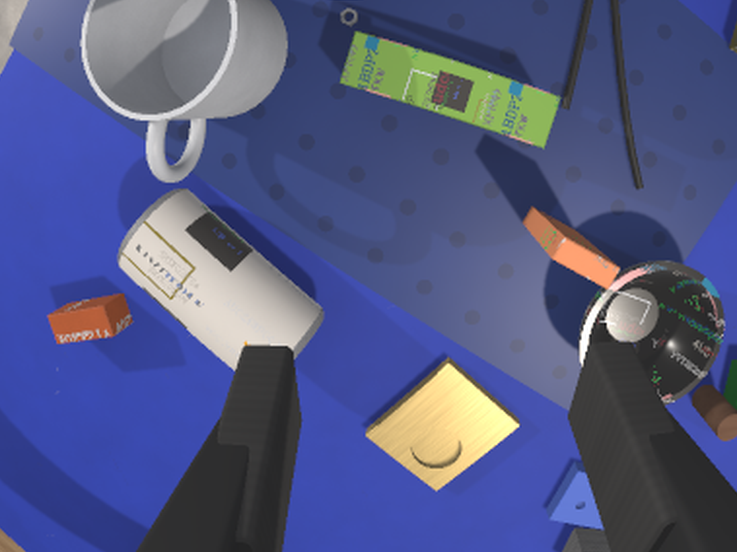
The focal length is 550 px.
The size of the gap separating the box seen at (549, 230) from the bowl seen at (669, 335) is 0.020 m.
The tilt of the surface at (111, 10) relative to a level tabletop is 90 deg.
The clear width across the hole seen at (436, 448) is 0.036 m.
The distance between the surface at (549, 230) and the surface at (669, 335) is 0.139 m.
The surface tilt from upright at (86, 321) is 89 deg.
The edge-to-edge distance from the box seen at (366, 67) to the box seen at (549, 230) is 0.039 m.
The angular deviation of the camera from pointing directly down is 18 deg.
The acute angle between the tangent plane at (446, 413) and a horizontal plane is 0 deg.
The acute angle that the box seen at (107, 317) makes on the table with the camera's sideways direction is 13 deg.
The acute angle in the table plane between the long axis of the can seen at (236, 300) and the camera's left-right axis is 41 deg.
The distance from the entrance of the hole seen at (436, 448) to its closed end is 0.005 m.
